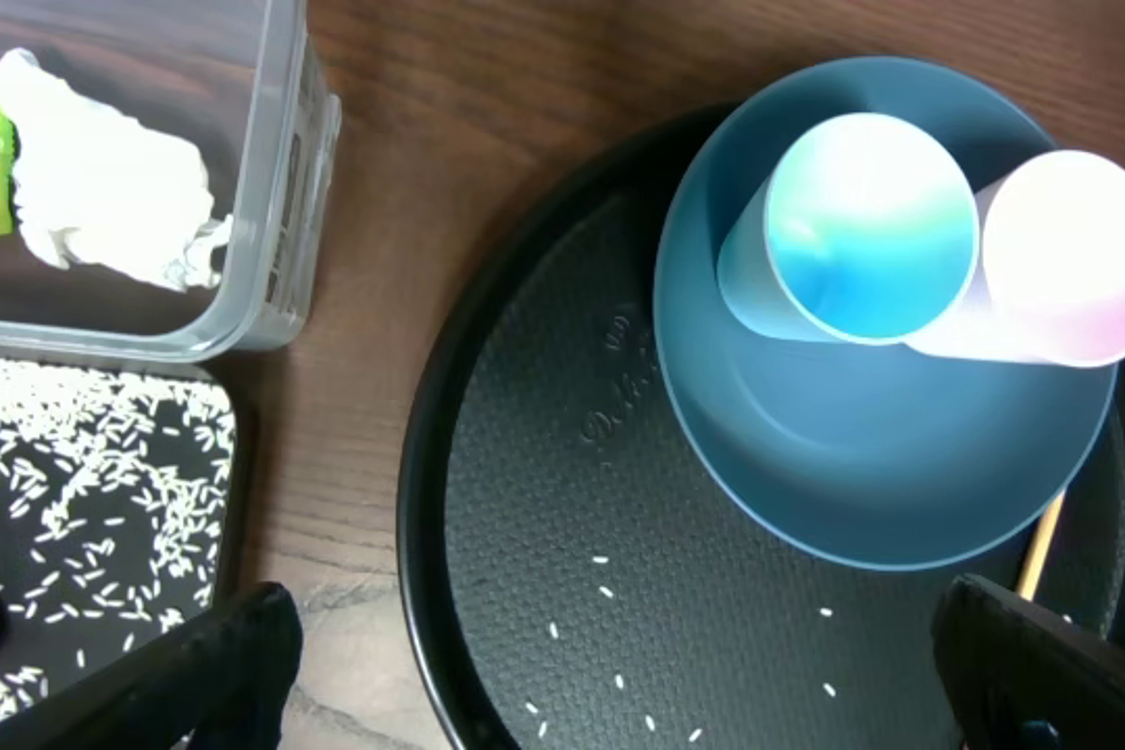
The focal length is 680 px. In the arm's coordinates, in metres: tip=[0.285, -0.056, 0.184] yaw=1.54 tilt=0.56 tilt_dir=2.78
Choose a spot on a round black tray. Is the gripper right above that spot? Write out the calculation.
Round black tray: at (557, 480)
Spot straight below the gripper: (525, 486)
Error right in the image ≈ 0.013 m
Error up in the image ≈ 0.002 m
Image right, in the arm's axes = (cos(yaw), sin(yaw)) = (cos(1.54), sin(1.54)) = (0.031, 1.000)
Image up, in the arm's axes = (-sin(yaw), cos(yaw)) = (-1.000, 0.031)
Move = error right · image right + error up · image up = 0.013 · (0.031, 1.000) + 0.002 · (-1.000, 0.031) = (-0.002, 0.013) m
Goal = tip + move = (0.285, -0.056) + (-0.002, 0.013) = (0.283, -0.043) m
Length of the move = √((-0.002)² + 0.013²) = 0.013 m
Lined up (within 0.02 m)? 0.013 < 0.02, so yes
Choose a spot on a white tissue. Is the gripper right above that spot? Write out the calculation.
White tissue: at (111, 198)
Spot straight below the gripper: (525, 486)
Error right in the image ≈ -0.148 m
Error up in the image ≈ 0.102 m
Image right, in the arm's axes = (cos(yaw), sin(yaw)) = (cos(1.54), sin(1.54)) = (0.031, 1.000)
Image up, in the arm's axes = (-sin(yaw), cos(yaw)) = (-1.000, 0.031)
Move = error right · image right + error up · image up = -0.148 · (0.031, 1.000) + 0.102 · (-1.000, 0.031) = (-0.107, -0.145) m
Goal = tip + move = (0.285, -0.056) + (-0.107, -0.145) = (0.178, -0.201) m
Length of the move = √((-0.107)² + (-0.145)²) = 0.180 m
Lined up (within 0.02 m)? 0.180 ≥ 0.02, so no
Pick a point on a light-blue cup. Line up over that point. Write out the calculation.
Light-blue cup: at (853, 240)
Spot straight below the gripper: (525, 486)
Error right in the image ≈ 0.122 m
Error up in the image ≈ 0.099 m
Image right, in the arm's axes = (cos(yaw), sin(yaw)) = (cos(1.54), sin(1.54)) = (0.031, 1.000)
Image up, in the arm's axes = (-sin(yaw), cos(yaw)) = (-1.000, 0.031)
Move = error right · image right + error up · image up = 0.122 · (0.031, 1.000) + 0.099 · (-1.000, 0.031) = (-0.095, 0.125) m
Goal = tip + move = (0.285, -0.056) + (-0.095, 0.125) = (0.190, 0.069) m
Length of the move = √((-0.095)² + 0.125²) = 0.157 m
Lined up before the move (within 0.02 m)? 0.157 ≥ 0.02, so no
